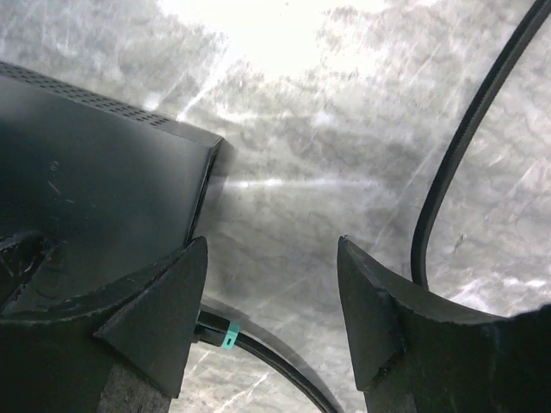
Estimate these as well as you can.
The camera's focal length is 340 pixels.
Which has more distance from the camera: the spot at pixel (102, 303) or the spot at pixel (159, 218)?
Answer: the spot at pixel (159, 218)
In the actual world, the spot at pixel (159, 218) is how far from the spot at pixel (222, 397)?
Answer: approximately 12.1 centimeters
What distance is the spot at pixel (97, 83) from the camera at?
Answer: approximately 14.3 centimeters
Quick check: how far is the spot at pixel (102, 303) from the spot at pixel (23, 270)?
Answer: approximately 6.7 centimeters
Distance of the spot at pixel (222, 397) from the lens?
Answer: approximately 19.0 centimeters
Looking at this photo, what's the depth of the spot at pixel (23, 270)?
Answer: approximately 12.0 centimeters
Distance from the spot at pixel (466, 17) to the spot at pixel (97, 83)?
Answer: approximately 14.9 centimeters
Give me the depth of the spot at pixel (116, 138).
Answer: approximately 12.1 centimeters
